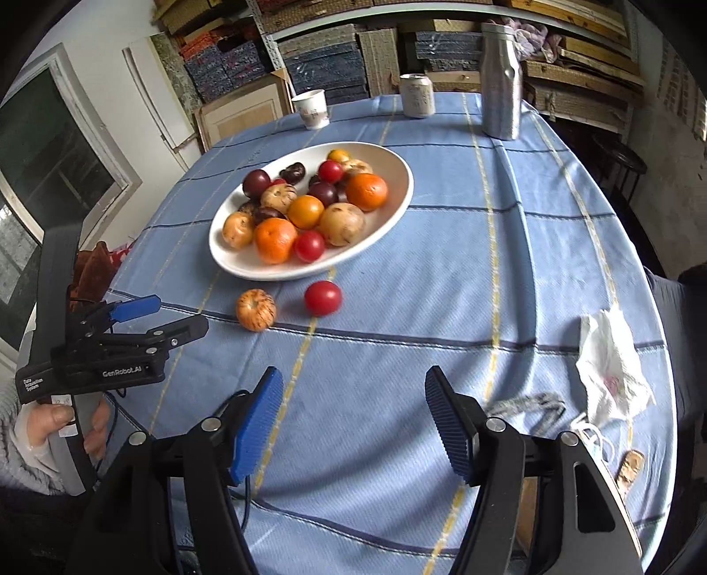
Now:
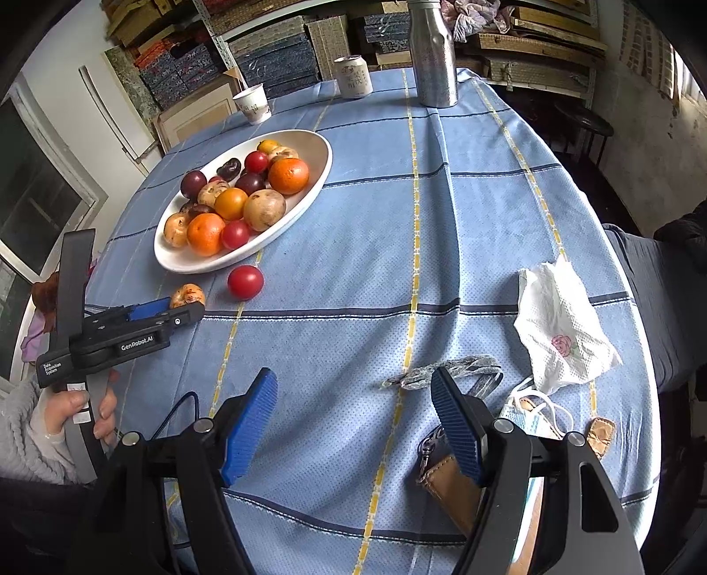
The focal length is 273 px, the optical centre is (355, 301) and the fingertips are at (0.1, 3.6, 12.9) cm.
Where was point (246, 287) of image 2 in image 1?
[326, 304]
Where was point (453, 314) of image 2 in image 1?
[530, 352]
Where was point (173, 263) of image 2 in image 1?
[232, 265]
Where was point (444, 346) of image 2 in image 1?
[522, 381]
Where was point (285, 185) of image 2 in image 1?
[364, 201]
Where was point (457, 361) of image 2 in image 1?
[532, 396]
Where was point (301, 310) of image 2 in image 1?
[383, 334]
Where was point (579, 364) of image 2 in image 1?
[624, 403]
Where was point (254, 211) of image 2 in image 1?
[334, 224]
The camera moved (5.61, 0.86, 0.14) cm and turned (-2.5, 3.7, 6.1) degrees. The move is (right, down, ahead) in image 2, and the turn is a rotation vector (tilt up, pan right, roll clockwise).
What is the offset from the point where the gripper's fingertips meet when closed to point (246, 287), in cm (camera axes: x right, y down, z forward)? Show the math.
In image 1: (326, 304)
Lens distortion: too large to triangulate
Estimated depth ≈ 22.5 cm
Right of the camera ≈ -9.5 cm
Down from the camera ≈ -1.3 cm
Offset = (right, down, depth) − fingertips = (-9.5, -1.3, 22.5) − (0.1, 3.6, 12.9) = (-9.6, -4.9, 9.6) cm
Between the fingers? no
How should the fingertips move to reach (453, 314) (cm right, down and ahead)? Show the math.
In image 1: (530, 352)
Lens distortion: too large to triangulate
Estimated depth ≈ 18.1 cm
Right of the camera ≈ 6.8 cm
Down from the camera ≈ 0.9 cm
Offset = (right, down, depth) − fingertips = (6.8, 0.9, 18.1) − (0.1, 3.6, 12.9) = (6.7, -2.7, 5.2) cm
Between the fingers? no
